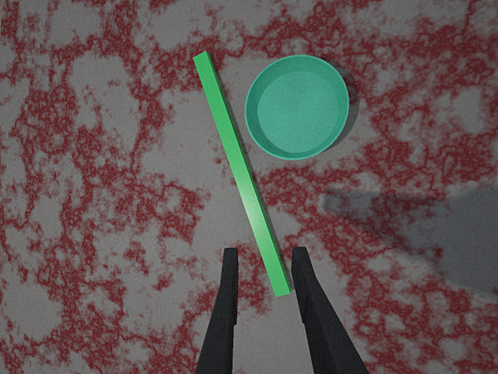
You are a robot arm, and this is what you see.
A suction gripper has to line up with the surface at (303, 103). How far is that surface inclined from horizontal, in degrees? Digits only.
0
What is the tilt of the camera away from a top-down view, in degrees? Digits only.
16
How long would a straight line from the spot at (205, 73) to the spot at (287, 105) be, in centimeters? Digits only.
9.5
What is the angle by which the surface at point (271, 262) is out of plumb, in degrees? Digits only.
90
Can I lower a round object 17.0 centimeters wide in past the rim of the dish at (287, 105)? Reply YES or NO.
NO
